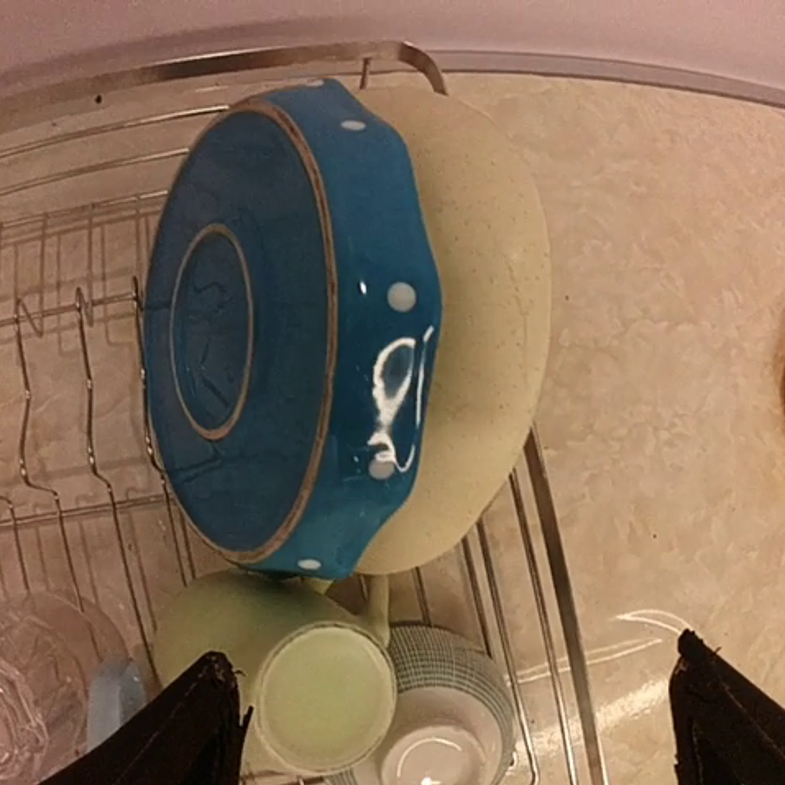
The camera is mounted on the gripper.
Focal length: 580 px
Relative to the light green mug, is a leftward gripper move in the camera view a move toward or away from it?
toward

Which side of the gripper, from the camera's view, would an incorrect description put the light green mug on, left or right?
right

